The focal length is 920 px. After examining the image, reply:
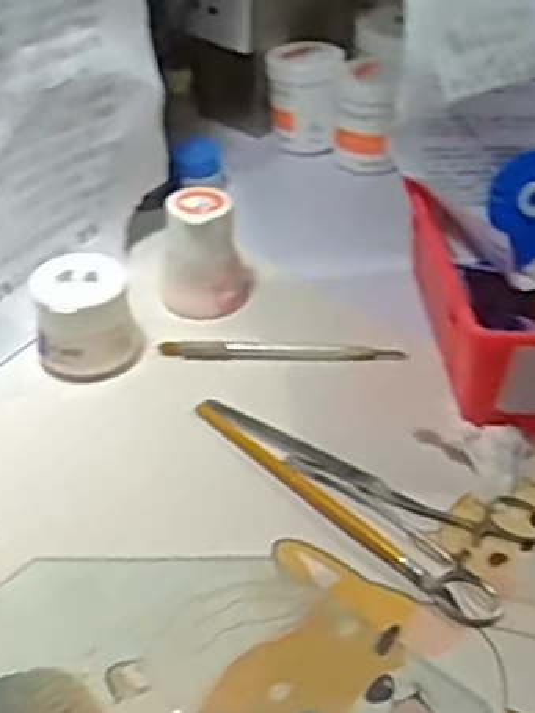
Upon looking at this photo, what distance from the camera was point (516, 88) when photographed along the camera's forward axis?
511mm

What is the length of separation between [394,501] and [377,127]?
1.105 feet

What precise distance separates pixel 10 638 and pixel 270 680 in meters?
0.10

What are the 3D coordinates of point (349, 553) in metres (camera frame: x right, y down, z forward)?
(0.035, 0.086, 0.396)

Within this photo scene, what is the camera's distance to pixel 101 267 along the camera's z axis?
1.597 ft

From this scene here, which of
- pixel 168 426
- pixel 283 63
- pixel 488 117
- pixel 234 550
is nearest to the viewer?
pixel 234 550

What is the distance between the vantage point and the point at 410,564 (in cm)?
38.9

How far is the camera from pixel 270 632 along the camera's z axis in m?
0.36

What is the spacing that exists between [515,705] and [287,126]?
47.6 centimetres

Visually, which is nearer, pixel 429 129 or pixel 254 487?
pixel 254 487

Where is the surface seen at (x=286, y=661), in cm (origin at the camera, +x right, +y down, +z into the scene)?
(0.7, 11.9, 35.0)

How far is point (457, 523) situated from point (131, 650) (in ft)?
0.52

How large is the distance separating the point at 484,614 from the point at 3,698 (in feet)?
0.63

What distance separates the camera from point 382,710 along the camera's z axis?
33.5cm

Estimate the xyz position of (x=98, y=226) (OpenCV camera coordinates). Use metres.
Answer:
(-0.104, -0.078, 0.564)

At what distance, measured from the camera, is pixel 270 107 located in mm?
709

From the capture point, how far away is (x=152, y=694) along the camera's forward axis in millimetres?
339

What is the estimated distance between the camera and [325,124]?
69.3cm

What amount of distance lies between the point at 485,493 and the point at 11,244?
0.29 metres

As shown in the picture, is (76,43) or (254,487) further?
(76,43)

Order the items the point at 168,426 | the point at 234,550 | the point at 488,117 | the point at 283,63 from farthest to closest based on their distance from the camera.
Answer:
the point at 283,63 → the point at 488,117 → the point at 168,426 → the point at 234,550

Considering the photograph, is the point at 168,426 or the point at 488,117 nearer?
the point at 168,426

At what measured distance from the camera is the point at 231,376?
49.3cm
